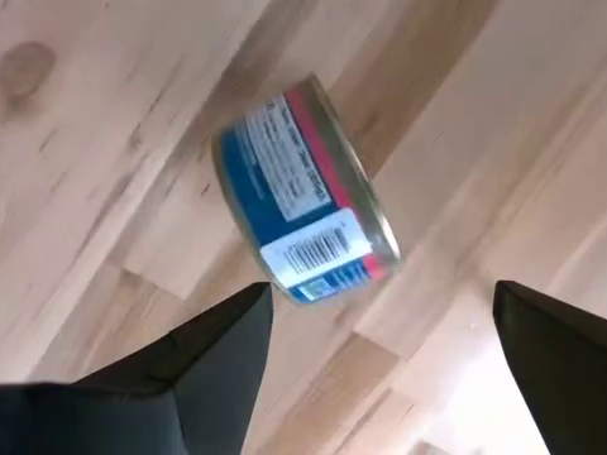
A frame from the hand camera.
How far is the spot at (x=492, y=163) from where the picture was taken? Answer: 0.215 metres.
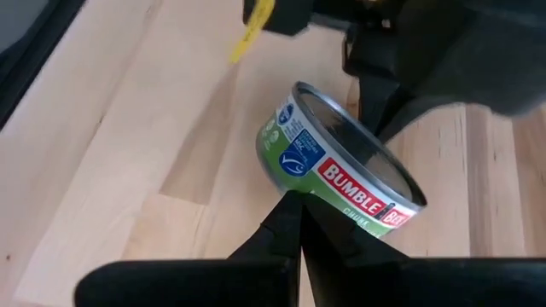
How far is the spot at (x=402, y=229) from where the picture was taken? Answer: 0.187 metres.
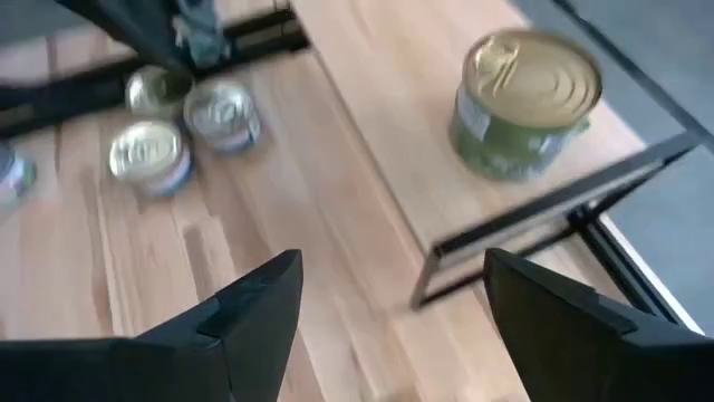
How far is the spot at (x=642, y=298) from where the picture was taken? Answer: 0.358 metres.
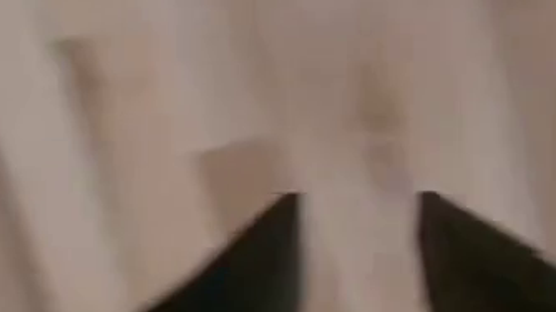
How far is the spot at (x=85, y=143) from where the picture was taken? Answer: 0.248 metres.
